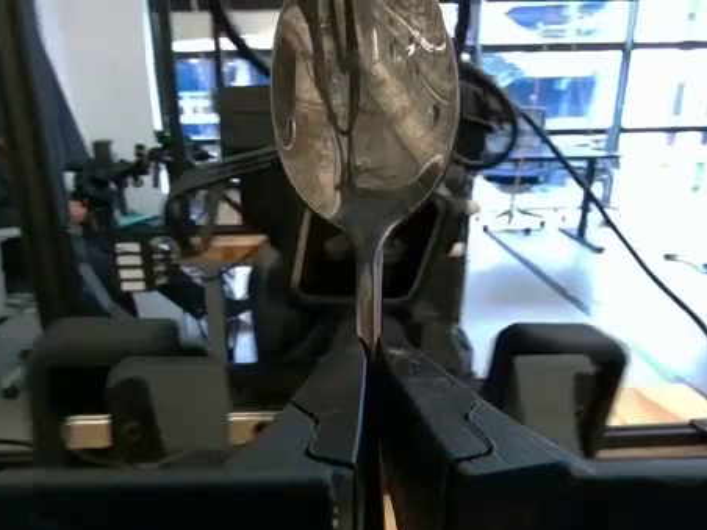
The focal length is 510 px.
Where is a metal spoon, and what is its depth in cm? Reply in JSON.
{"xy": [365, 108], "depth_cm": 10.0}
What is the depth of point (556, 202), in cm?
466.8
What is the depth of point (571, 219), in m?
4.636
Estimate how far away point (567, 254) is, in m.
4.240
